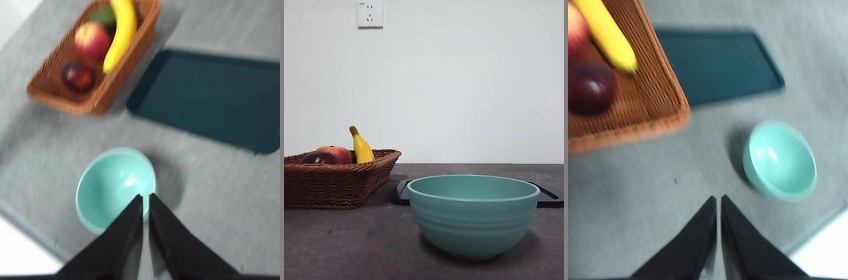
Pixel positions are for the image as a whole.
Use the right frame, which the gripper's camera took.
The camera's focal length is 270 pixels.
Q: Is the dark tray seen at (715, 63) on the gripper's line, within 0.05 m?
A) No
B) Yes
A: B)
Q: Give the two-axis move, ignoring depth, that centers the gripper on the dark maroon plum seen at (586, 89).
A) left 0.14 m; up 0.02 m
B) right 0.14 m; up 0.02 m
A: A)
Q: With respect to the gripper, is the teal bowl seen at (782, 159) located on the left or on the right?
A) right
B) left
A: A)
Q: From fingertips to the brown wicker basket seen at (649, 109), what's the distance?
A) 0.28 m
B) 0.46 m
C) 0.73 m
A: A)
Q: Along the gripper's forward direction, how far do the fingertips have left to the dark maroon plum seen at (586, 89)?
A) 0.19 m
B) 0.37 m
A: A)
